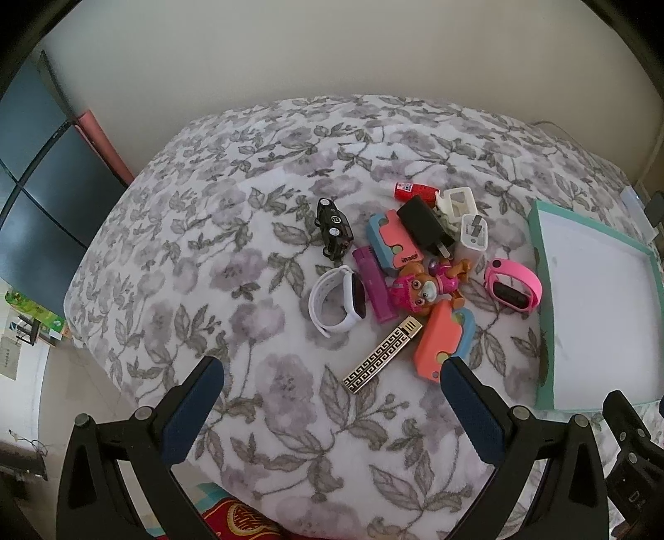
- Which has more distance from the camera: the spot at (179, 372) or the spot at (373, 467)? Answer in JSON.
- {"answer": "spot at (179, 372)"}
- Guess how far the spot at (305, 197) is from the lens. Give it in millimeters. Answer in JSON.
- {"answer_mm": 321}
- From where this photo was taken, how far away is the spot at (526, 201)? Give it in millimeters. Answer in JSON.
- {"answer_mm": 249}
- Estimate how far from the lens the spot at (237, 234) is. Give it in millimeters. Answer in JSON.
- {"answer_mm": 315}
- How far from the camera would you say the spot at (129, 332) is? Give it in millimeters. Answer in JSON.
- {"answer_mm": 284}
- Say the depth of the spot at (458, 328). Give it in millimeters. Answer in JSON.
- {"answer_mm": 193}
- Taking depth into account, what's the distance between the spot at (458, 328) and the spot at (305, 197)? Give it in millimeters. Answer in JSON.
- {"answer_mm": 243}
